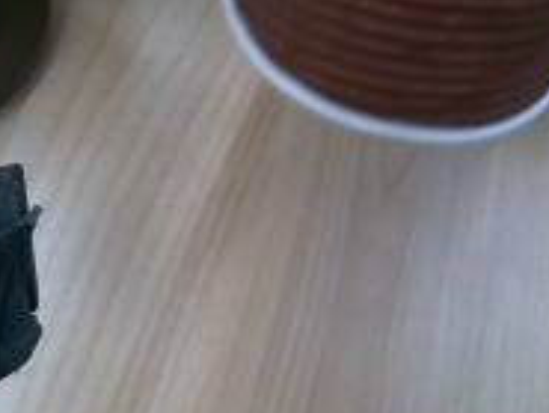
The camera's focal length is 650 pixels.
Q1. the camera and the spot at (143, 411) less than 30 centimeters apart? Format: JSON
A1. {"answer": true}

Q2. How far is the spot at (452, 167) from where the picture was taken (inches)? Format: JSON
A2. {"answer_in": 9.6}

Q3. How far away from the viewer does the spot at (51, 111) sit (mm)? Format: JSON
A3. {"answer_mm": 207}

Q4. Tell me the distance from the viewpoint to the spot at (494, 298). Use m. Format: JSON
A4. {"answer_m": 0.226}

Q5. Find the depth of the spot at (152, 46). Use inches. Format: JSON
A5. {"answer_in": 8.9}

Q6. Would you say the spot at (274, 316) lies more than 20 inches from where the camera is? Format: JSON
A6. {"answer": false}

